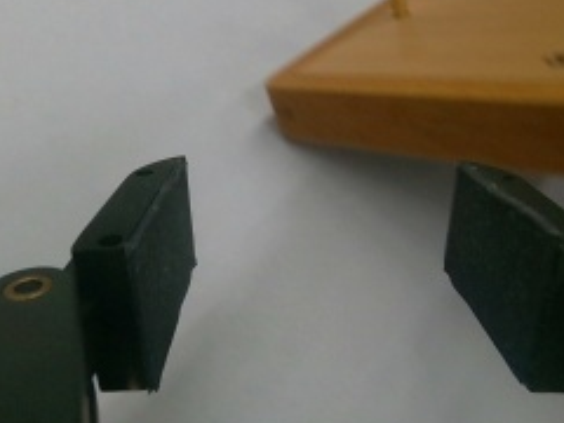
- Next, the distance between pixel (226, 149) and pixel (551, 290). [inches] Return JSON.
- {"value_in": 4.6}
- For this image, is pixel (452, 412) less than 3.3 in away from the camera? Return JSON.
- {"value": false}
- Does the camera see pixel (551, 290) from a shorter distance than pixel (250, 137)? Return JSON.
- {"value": true}
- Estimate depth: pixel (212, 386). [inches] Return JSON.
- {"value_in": 5.1}
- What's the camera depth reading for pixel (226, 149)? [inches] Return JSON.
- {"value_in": 6.8}
